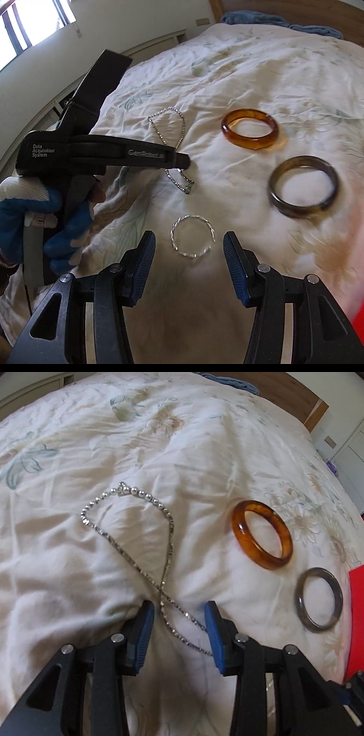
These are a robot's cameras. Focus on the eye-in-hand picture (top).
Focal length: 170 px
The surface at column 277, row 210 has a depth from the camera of fourteen centimetres.
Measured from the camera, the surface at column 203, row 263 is thirteen centimetres away.
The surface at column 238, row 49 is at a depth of fifty centimetres.
